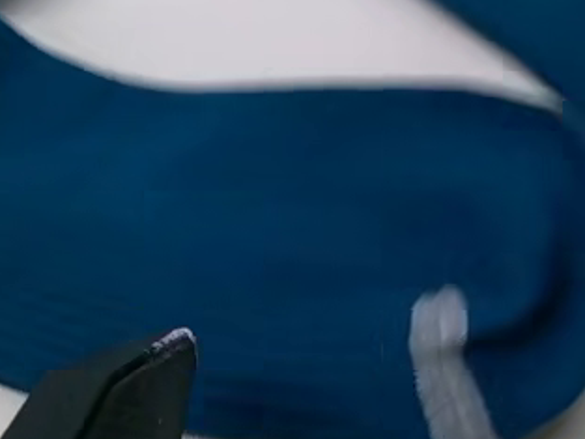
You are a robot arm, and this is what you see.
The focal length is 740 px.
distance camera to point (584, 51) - 16.6 cm.
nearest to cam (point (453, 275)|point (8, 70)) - Point (453, 275).
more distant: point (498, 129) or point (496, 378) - Point (498, 129).
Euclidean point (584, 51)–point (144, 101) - 10.5 cm.
